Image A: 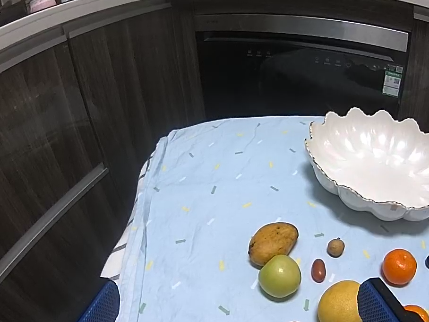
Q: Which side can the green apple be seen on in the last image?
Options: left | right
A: right
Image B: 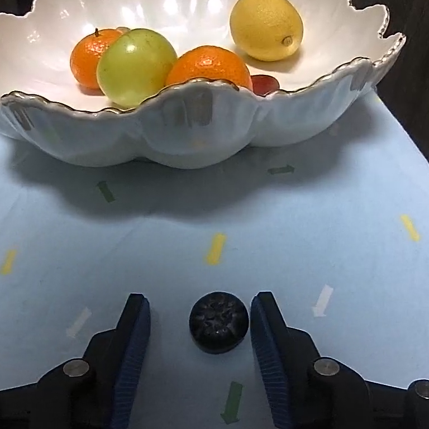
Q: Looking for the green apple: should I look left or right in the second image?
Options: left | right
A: left
